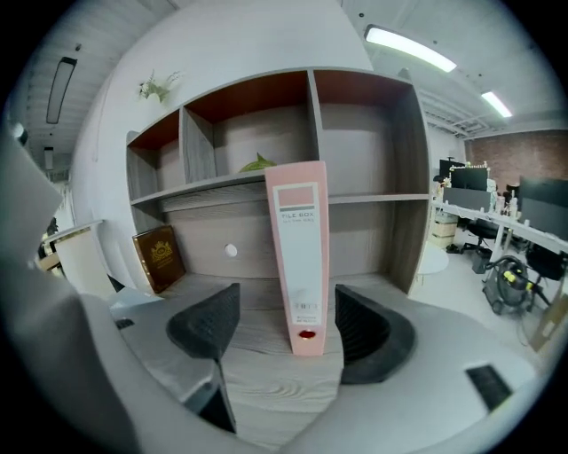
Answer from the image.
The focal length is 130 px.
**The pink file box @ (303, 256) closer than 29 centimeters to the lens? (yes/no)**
yes

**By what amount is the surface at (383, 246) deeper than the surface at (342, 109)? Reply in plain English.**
8.7 centimeters, approximately.

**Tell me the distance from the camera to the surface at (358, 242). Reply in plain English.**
38.7 centimeters or so.

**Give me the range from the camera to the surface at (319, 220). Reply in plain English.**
Looks like 12.3 centimeters.

